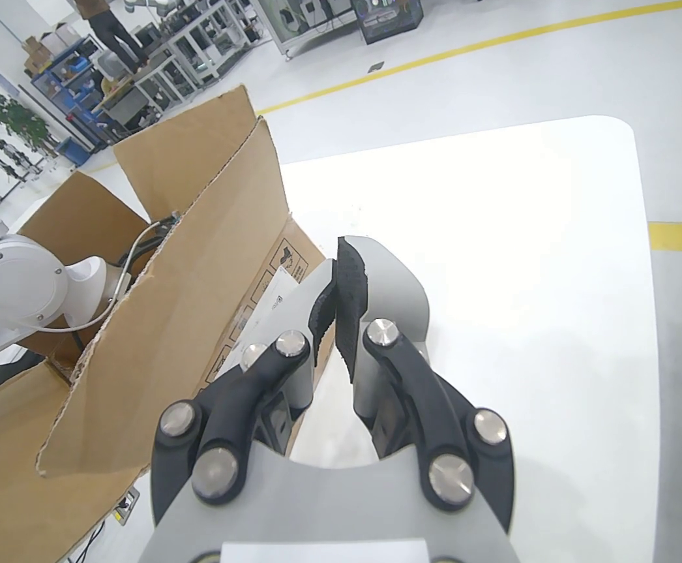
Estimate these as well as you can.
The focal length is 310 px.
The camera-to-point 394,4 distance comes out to 2.30 metres.
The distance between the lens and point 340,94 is 2.26 metres.
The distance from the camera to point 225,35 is 4.46 metres.
